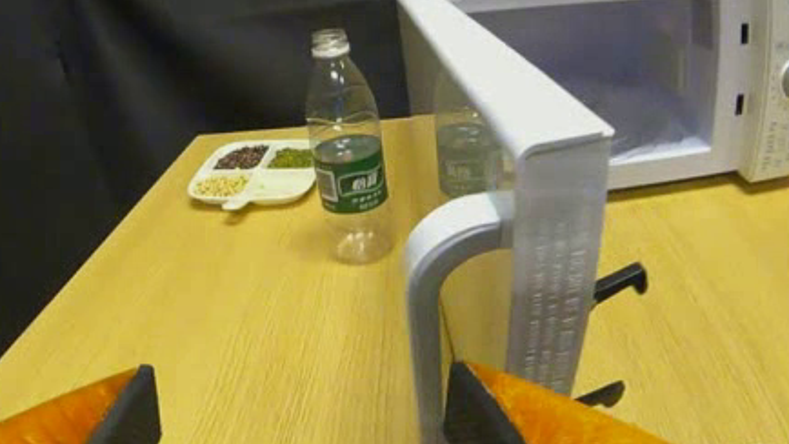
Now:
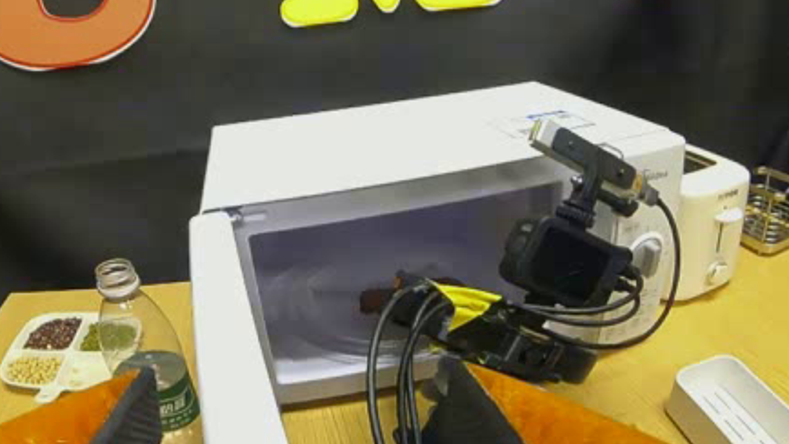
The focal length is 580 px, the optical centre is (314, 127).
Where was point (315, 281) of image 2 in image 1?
hidden
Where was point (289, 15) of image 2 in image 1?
out of view
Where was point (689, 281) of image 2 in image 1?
out of view
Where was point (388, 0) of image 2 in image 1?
out of view
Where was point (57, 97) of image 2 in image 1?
out of view
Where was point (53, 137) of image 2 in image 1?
out of view
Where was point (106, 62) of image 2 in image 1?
out of view
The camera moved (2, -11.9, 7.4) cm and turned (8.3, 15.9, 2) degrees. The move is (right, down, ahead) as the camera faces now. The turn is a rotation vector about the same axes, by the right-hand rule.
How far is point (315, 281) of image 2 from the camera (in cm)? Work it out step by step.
Match in image 1: hidden, so can't triangulate
Depth ≈ 60.7 cm
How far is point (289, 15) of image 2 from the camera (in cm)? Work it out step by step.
Match in image 1: out of view, so can't triangulate
Depth ≈ 77.2 cm
